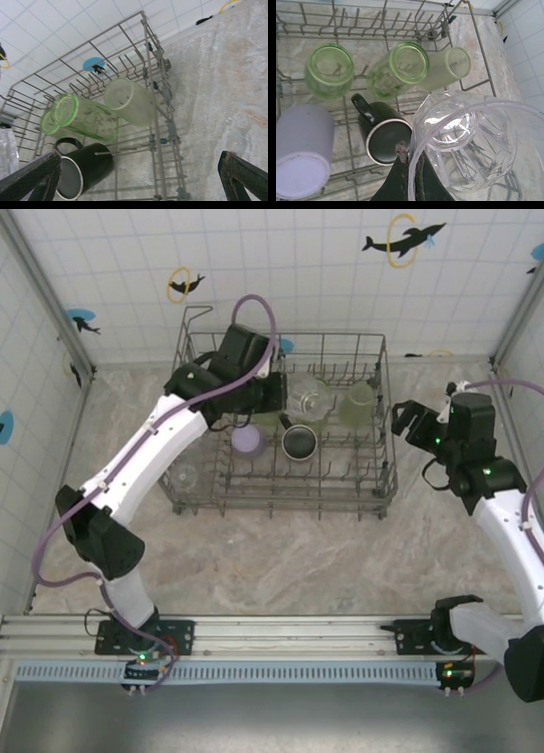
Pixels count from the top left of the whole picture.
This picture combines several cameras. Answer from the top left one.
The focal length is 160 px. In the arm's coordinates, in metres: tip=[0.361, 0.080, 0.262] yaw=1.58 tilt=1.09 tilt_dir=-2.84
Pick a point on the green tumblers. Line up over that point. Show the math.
Green tumblers: pixel (79, 117)
Spot straight below the gripper: (210, 188)
Error right in the picture ≈ -0.171 m
Error up in the picture ≈ 0.109 m
Picture right, in the arm's axes = (cos(yaw), sin(yaw)) = (cos(1.58), sin(1.58)) = (-0.009, 1.000)
Picture up, in the arm's axes = (-sin(yaw), cos(yaw)) = (-1.000, -0.009)
Move = error right × picture right + error up × picture up = -0.171 × (-0.009, 1.000) + 0.109 × (-1.000, -0.009) = (-0.107, -0.172) m
New position = tip + move = (0.361, 0.080) + (-0.107, -0.172) = (0.254, -0.092) m
Distance to move = √((-0.107)² + (-0.172)²) = 0.203 m
Lined up already (within 0.02 m)? 0.203 ≥ 0.02, so no
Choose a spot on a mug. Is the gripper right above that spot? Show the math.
Mug: pixel (84, 167)
Spot straight below the gripper: (210, 188)
Error right in the picture ≈ -0.186 m
Error up in the picture ≈ 0.032 m
Picture right, in the arm's axes = (cos(yaw), sin(yaw)) = (cos(1.58), sin(1.58)) = (-0.009, 1.000)
Picture up, in the arm's axes = (-sin(yaw), cos(yaw)) = (-1.000, -0.009)
Move = error right × picture right + error up × picture up = -0.186 × (-0.009, 1.000) + 0.032 × (-1.000, -0.009) = (-0.030, -0.186) m
New position = tip + move = (0.361, 0.080) + (-0.030, -0.186) = (0.331, -0.106) m
Distance to move = √((-0.030)² + (-0.186)²) = 0.188 m
Lined up (within 0.02 m)? 0.188 ≥ 0.02, so no
